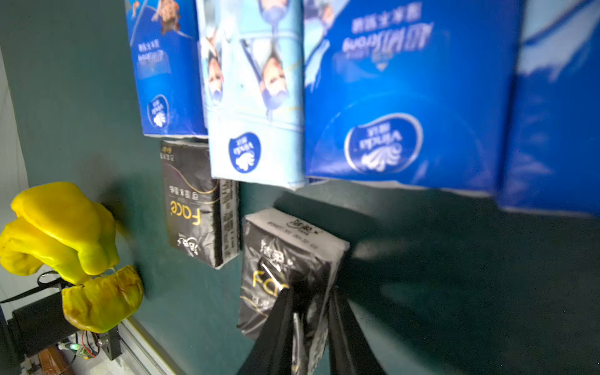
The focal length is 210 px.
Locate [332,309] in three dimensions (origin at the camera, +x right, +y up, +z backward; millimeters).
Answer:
(12, -46, -84)

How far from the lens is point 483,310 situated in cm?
7.3

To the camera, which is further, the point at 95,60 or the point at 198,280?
the point at 95,60

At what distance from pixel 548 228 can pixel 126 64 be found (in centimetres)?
26.2

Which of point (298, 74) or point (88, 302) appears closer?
point (298, 74)

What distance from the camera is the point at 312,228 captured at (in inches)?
3.92

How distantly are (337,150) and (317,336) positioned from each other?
7.8 centimetres

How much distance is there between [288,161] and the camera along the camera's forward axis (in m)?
0.072

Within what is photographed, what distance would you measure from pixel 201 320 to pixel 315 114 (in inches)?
7.09

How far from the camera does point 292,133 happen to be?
0.229ft

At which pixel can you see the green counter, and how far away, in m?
(454, 292), 0.077 m

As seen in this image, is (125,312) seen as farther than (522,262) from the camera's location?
Yes

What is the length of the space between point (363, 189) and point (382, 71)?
4.5cm

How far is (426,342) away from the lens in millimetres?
85

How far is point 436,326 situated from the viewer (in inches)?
3.22

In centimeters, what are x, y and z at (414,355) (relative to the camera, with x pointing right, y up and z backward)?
(4.7, -6.6, -8.8)

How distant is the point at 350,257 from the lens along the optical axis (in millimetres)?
96

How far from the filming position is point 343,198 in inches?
3.67
